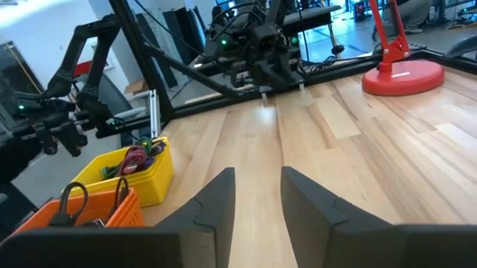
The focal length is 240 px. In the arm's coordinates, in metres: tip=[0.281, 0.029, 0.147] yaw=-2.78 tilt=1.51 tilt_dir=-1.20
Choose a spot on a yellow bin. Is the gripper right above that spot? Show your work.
Yellow bin: at (142, 173)
Spot straight below the gripper: below the image
Error right in the image ~ -0.176 m
Error up in the image ~ 0.205 m
Image right, in the arm's axes = (cos(yaw), sin(yaw)) = (cos(-2.78), sin(-2.78)) = (-0.935, -0.354)
Image up, in the arm's axes = (-sin(yaw), cos(yaw)) = (0.354, -0.935)
Move = error right * image right + error up * image up = -0.176 * (-0.935, -0.354) + 0.205 * (0.354, -0.935) = (0.237, -0.129) m
Target = tip + move = (0.281, 0.029) + (0.237, -0.129) = (0.518, -0.100) m
Length of the move = sqrt(0.237**2 + (-0.129)**2) = 0.270 m
Lined up (within 0.02 m)? 0.270 >= 0.02, so no
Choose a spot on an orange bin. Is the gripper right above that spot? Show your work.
Orange bin: at (90, 212)
Spot straight below the gripper: below the image
Error right in the image ~ -0.259 m
Error up in the image ~ 0.175 m
Image right, in the arm's axes = (cos(yaw), sin(yaw)) = (cos(-2.78), sin(-2.78)) = (-0.935, -0.354)
Image up, in the arm's axes = (-sin(yaw), cos(yaw)) = (0.354, -0.935)
Move = error right * image right + error up * image up = -0.259 * (-0.935, -0.354) + 0.175 * (0.354, -0.935) = (0.304, -0.072) m
Target = tip + move = (0.281, 0.029) + (0.304, -0.072) = (0.585, -0.043) m
Length of the move = sqrt(0.304**2 + (-0.072)**2) = 0.312 m
Lined up (within 0.02 m)? 0.312 >= 0.02, so no
